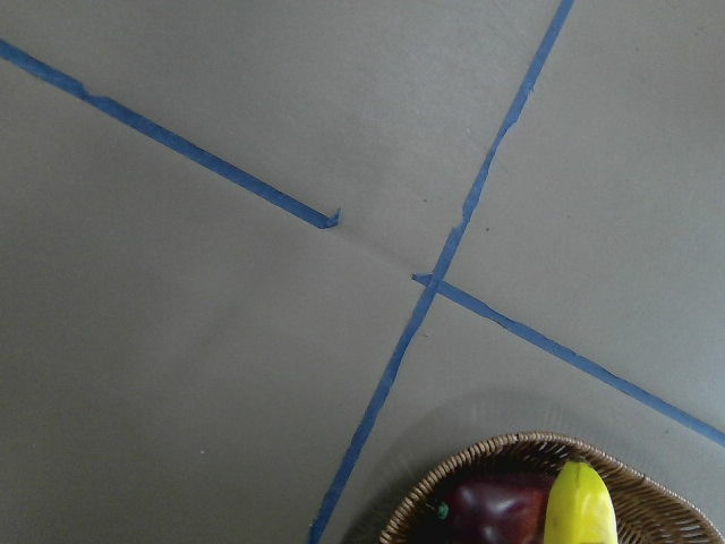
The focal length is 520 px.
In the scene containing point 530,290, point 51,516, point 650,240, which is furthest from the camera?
point 650,240

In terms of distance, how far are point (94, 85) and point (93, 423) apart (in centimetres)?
21.5

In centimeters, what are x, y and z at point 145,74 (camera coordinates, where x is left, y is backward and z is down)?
(14.4, -34.5, -12.9)

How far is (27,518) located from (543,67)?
482 millimetres

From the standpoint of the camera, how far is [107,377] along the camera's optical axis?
33.2cm

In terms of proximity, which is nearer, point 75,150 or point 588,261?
point 75,150

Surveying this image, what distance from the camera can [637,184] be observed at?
440 millimetres

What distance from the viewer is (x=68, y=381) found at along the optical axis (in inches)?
12.84

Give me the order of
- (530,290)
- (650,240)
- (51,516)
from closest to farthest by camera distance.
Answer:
(51,516)
(530,290)
(650,240)

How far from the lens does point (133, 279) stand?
1.109 feet

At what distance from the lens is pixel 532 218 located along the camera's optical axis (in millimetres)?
413

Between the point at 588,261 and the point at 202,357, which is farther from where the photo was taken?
the point at 588,261

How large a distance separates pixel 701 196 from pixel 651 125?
7.8 cm

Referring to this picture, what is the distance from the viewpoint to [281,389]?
359 millimetres

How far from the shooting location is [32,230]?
324 millimetres

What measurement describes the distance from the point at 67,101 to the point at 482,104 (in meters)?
0.291

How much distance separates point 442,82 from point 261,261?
193mm

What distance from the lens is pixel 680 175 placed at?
0.453 meters

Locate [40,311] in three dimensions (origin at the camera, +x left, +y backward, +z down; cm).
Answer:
(20.0, -32.4, 2.5)

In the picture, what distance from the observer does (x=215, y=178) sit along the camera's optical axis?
1.160 feet

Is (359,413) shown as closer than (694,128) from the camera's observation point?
Yes

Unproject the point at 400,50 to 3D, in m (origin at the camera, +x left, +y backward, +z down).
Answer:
(-0.027, -0.391, -0.164)

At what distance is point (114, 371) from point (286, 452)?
0.124m
